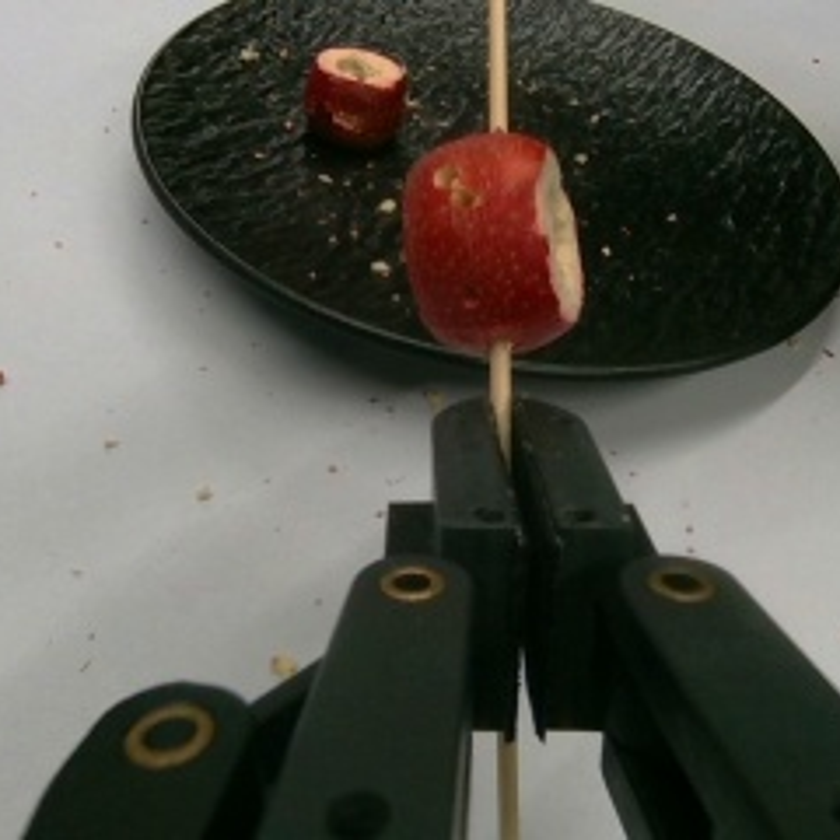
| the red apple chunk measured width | 2.1 cm |
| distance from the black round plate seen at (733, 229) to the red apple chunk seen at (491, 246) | 16.2 cm |
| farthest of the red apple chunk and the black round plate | the black round plate |
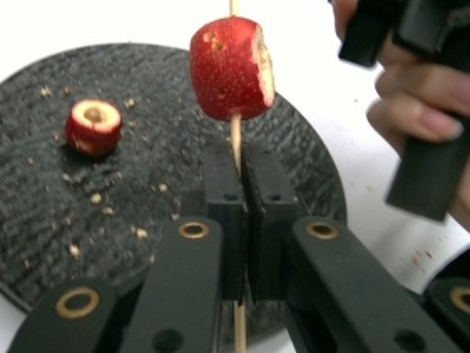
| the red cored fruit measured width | 2.1 cm |
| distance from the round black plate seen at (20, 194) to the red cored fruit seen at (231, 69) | 13.0 cm |
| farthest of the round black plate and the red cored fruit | the round black plate |
